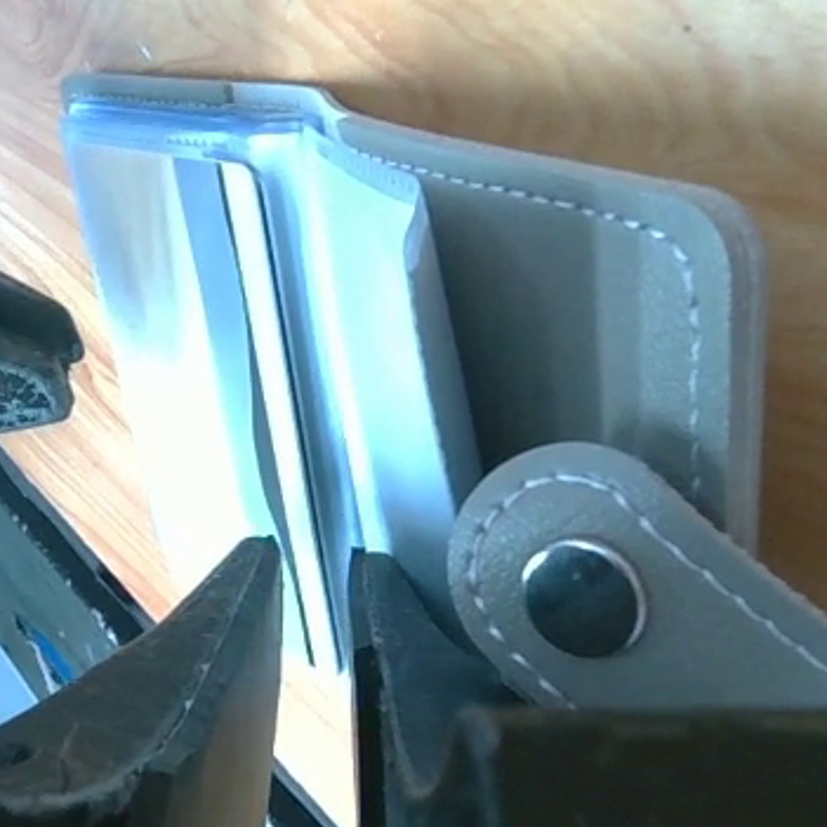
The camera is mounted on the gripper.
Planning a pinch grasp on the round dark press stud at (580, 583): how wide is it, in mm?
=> 11
